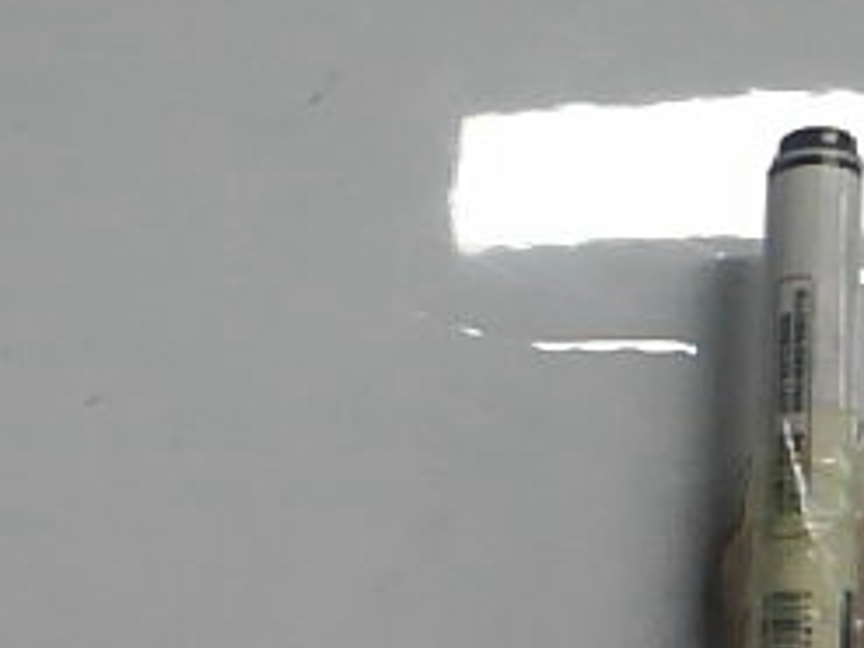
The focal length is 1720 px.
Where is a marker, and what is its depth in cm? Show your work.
Position in the image: (802, 502)
Endpoints: (760, 560), (858, 560)
Size in the image = 858 - 760 = 98 px
Real size ~ 1.5 cm
Distance from the camera = focal length * real size / size in the image = 1720 * 1.5 / 98 = 26.3 cm
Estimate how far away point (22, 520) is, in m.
0.285
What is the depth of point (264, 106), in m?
0.307
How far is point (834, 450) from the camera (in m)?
0.263
